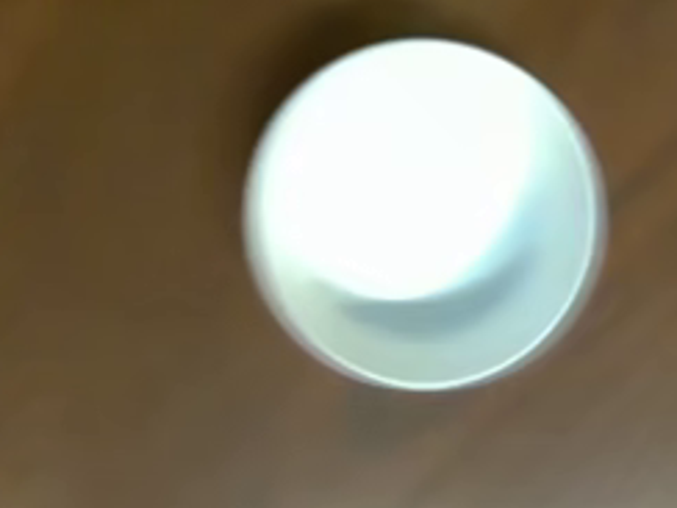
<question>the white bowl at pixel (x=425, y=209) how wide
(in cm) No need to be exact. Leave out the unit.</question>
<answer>12</answer>
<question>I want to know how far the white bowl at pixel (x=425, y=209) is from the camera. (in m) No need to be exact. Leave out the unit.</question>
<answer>0.35</answer>
